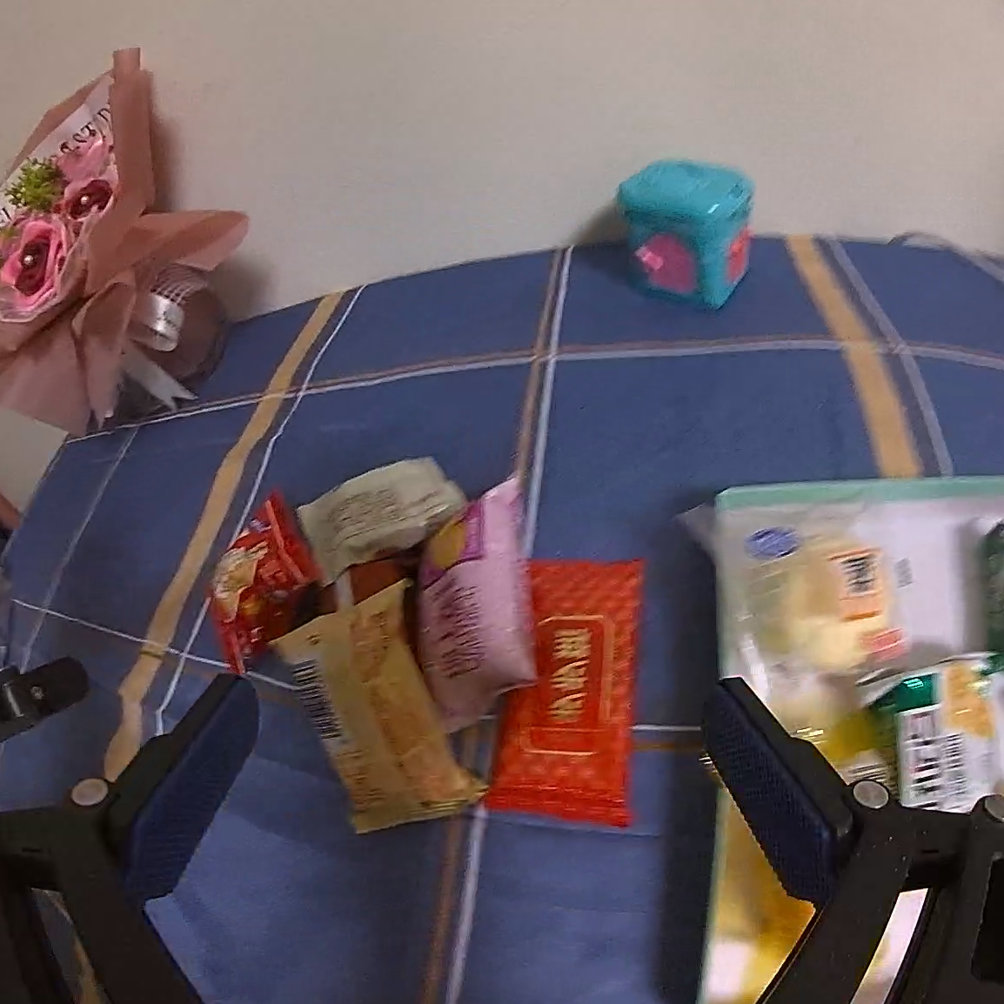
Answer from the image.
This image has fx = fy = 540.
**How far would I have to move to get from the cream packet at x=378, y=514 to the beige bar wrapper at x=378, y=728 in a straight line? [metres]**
approx 0.116m

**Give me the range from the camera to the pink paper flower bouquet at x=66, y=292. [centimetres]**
Depth: 28.8cm.

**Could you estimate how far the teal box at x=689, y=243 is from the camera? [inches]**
It's roughly 11.1in from the lens.

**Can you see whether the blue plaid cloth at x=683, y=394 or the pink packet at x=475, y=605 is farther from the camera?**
It would be the blue plaid cloth.

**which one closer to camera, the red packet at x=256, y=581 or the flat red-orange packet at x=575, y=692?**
The flat red-orange packet is in front.

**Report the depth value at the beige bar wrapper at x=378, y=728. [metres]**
I'd say 0.180m.

